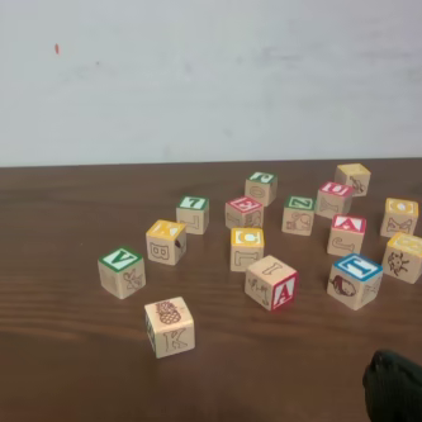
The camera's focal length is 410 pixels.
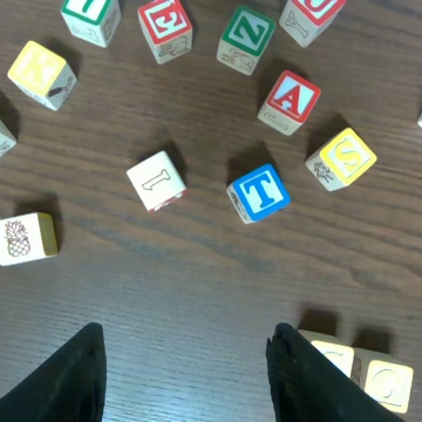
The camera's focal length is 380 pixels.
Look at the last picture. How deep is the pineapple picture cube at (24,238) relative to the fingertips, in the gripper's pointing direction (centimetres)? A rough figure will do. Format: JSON {"result_cm": 14}
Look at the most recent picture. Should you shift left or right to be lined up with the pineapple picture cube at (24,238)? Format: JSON {"result": "left"}
